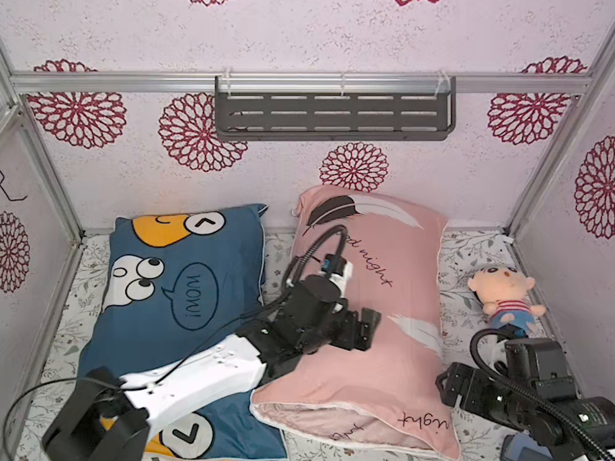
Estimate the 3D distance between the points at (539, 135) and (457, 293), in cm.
41.0
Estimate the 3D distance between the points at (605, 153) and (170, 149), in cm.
93.7
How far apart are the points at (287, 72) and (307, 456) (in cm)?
76.0
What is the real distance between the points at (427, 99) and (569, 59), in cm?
27.9
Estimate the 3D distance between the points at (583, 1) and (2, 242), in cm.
122.3
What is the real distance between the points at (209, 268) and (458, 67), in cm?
67.3
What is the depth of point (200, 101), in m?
1.000
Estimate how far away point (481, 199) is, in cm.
122.0
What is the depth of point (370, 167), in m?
1.150
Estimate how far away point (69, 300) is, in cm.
110.3
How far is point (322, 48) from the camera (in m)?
0.917
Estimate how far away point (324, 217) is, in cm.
108.9
